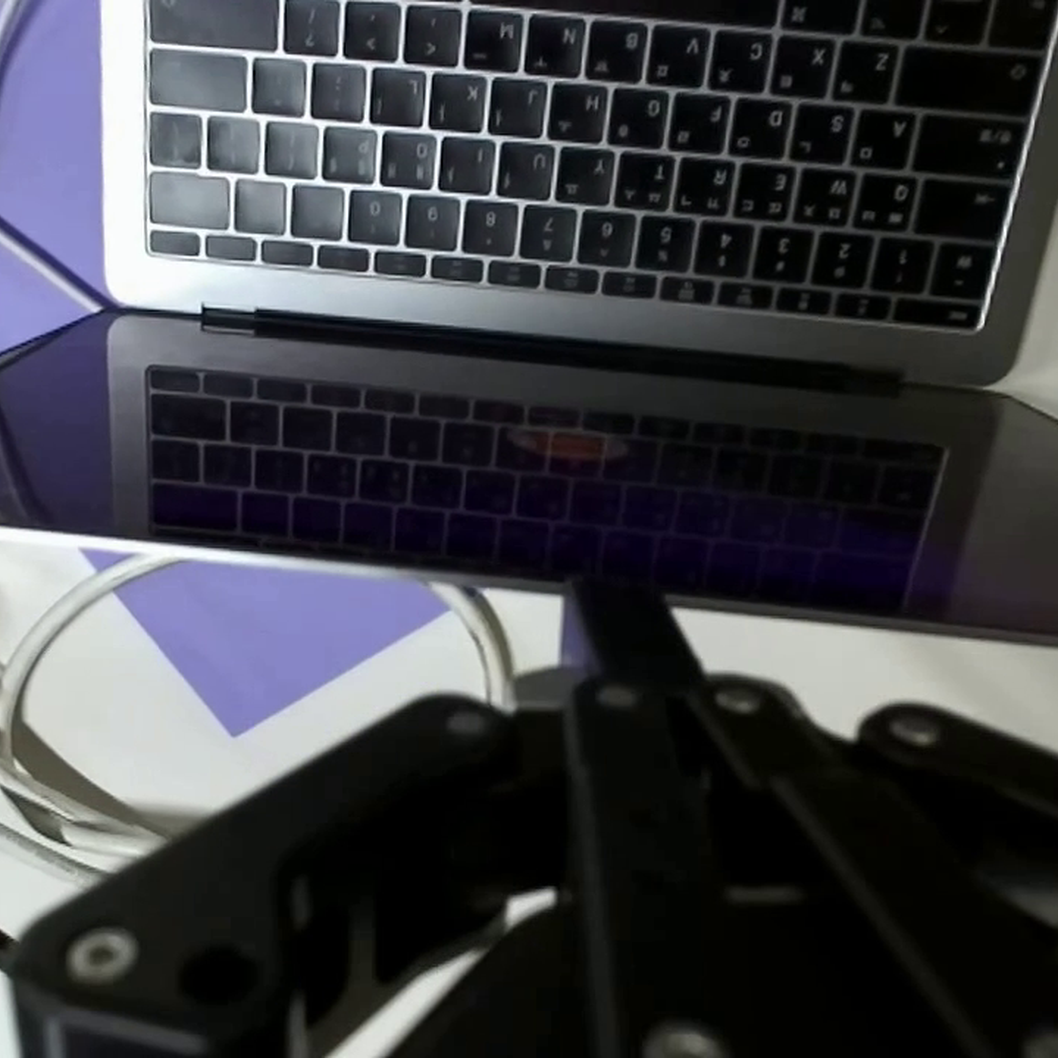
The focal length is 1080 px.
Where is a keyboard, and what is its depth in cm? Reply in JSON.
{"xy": [742, 156], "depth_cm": 33.9}
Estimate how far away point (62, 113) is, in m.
0.36
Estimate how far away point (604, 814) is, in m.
0.10
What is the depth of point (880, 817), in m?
0.10
